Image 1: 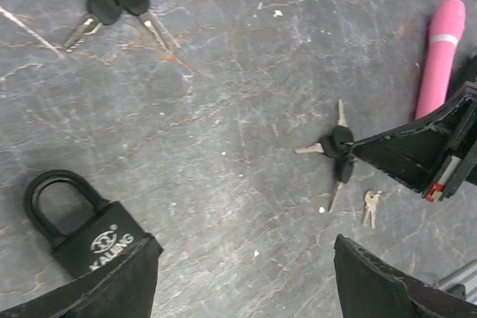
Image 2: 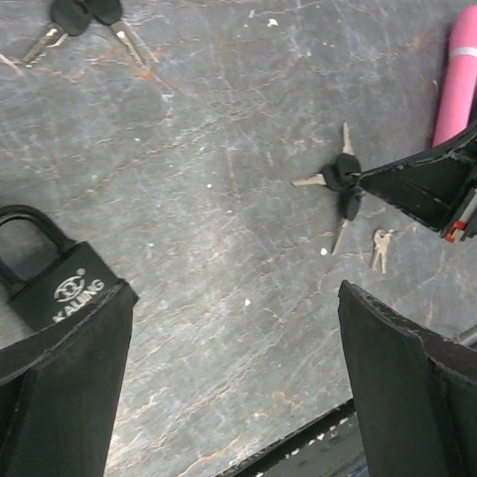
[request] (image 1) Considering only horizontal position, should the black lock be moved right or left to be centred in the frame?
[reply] right
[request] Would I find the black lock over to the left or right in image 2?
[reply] left
